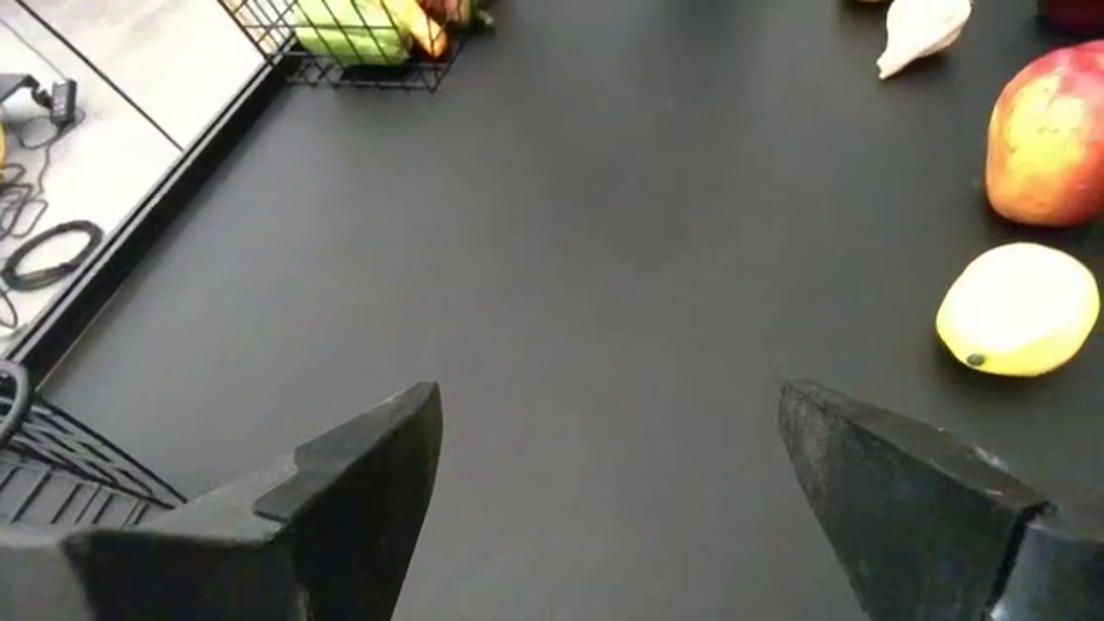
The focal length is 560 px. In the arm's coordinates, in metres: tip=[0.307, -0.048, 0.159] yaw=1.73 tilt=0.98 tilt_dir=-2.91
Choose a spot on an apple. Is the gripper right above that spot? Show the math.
Apple: pixel (1049, 112)
Going straight down, the gripper lands at: (624, 583)
Gap right in the image ~ 0.212 m
Gap up in the image ~ 0.182 m
Image right, in the arm's axes = (cos(yaw), sin(yaw)) = (cos(1.73), sin(1.73)) = (-0.159, 0.987)
Image up, in the arm's axes = (-sin(yaw), cos(yaw)) = (-0.987, -0.159)
Move = gap right * image right + gap up * image up = 0.212 * (-0.159, 0.987) + 0.182 * (-0.987, -0.159) = (-0.213, 0.180) m
Goal = tip + move = (0.307, -0.048) + (-0.213, 0.180) = (0.094, 0.132) m
Distance to move = sqrt((-0.213)**2 + 0.180**2) = 0.279 m
Lined up (within 0.02 m)? 0.279 >= 0.02, so no
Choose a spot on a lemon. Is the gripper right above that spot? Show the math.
Lemon: pixel (1018, 311)
Going straight down, the gripper lands at: (624, 583)
Gap right in the image ~ 0.176 m
Gap up in the image ~ 0.093 m
Image right, in the arm's axes = (cos(yaw), sin(yaw)) = (cos(1.73), sin(1.73)) = (-0.159, 0.987)
Image up, in the arm's axes = (-sin(yaw), cos(yaw)) = (-0.987, -0.159)
Move = gap right * image right + gap up * image up = 0.176 * (-0.159, 0.987) + 0.093 * (-0.987, -0.159) = (-0.120, 0.159) m
Goal = tip + move = (0.307, -0.048) + (-0.120, 0.159) = (0.187, 0.111) m
Distance to move = sqrt((-0.120)**2 + 0.159**2) = 0.199 m
Lined up (within 0.02 m)? 0.199 >= 0.02, so no
